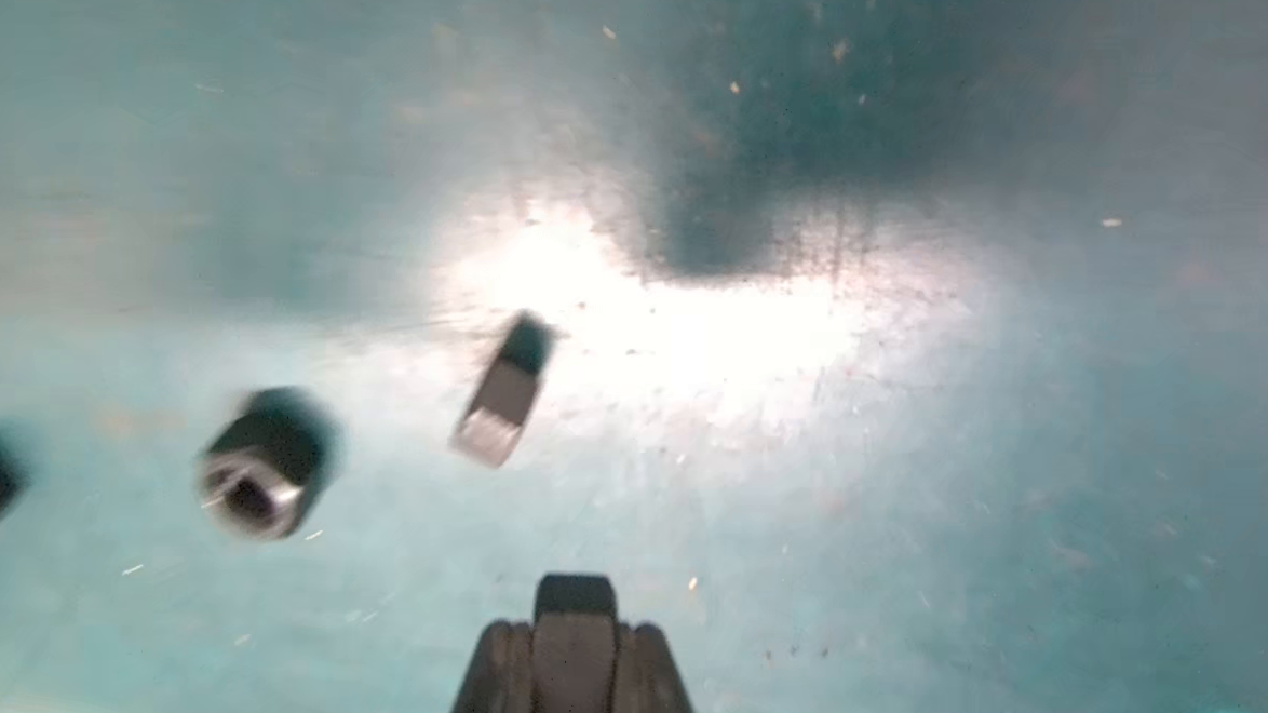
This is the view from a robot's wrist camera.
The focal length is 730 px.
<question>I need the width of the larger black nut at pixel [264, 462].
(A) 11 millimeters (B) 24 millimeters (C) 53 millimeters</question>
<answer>B</answer>
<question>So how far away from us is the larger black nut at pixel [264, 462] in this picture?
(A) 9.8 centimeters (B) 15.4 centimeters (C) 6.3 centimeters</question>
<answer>B</answer>
